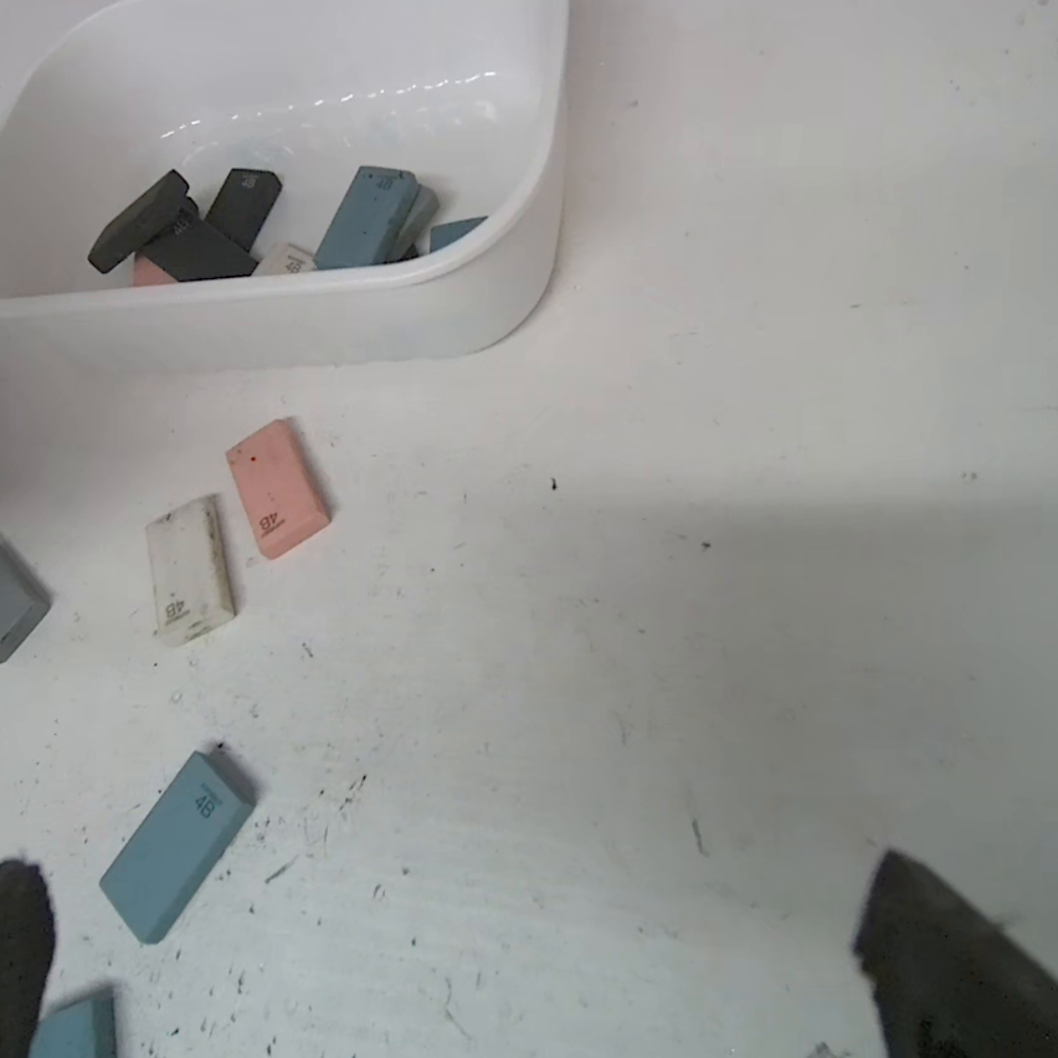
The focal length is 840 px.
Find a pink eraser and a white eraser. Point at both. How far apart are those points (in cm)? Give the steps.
Pink eraser: at (267, 462), depth ~ 30.6 cm
White eraser: at (185, 540), depth ~ 30.2 cm
Difference across the image ~ 3.9 cm
Depth difference = 30.6 - 30.2 = 0.4 cm
Distance = sqrt(difference across the image**2 + depth difference**2) = sqrt(3.9**2 + 0.4**2) = 3.9 cm
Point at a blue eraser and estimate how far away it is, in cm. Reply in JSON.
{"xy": [201, 810], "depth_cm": 25.4}
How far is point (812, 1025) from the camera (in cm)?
19.7
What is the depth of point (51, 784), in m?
0.28
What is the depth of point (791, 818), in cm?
21.7
